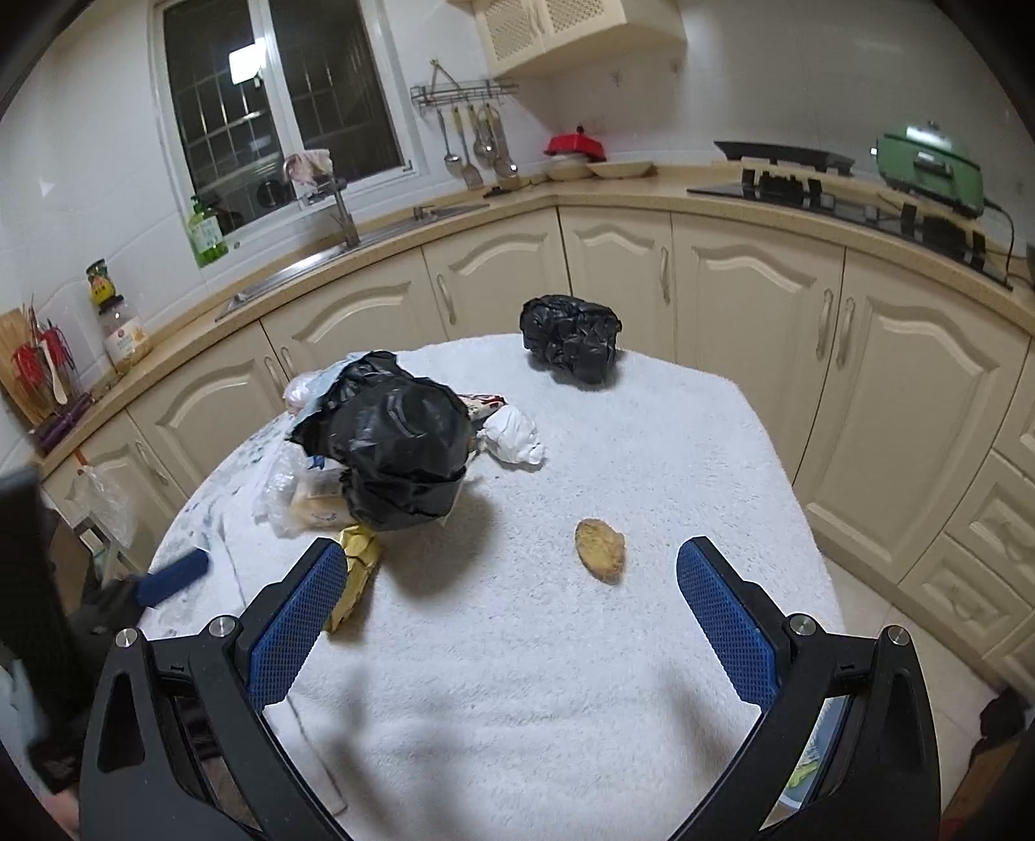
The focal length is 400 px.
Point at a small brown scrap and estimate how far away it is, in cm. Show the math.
Pixel: (600, 548)
Edge pixels: (586, 570), (614, 529)
Span in pixels = √((614 − 586)² + (570 − 529)²) = 50 px
Actual span ≈ 2.7 cm
Distance = focal length × actual span / span in pixels = 400 × 2.7 / 50 = 21.6 cm
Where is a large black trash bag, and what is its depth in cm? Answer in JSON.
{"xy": [405, 447], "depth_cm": 18.1}
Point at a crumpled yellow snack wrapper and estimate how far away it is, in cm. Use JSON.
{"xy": [356, 570], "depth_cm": 21.7}
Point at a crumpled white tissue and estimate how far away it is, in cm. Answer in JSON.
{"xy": [515, 437], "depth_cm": 28.6}
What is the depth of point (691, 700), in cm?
13.5
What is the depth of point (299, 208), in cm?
116.9
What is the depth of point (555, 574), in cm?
21.3
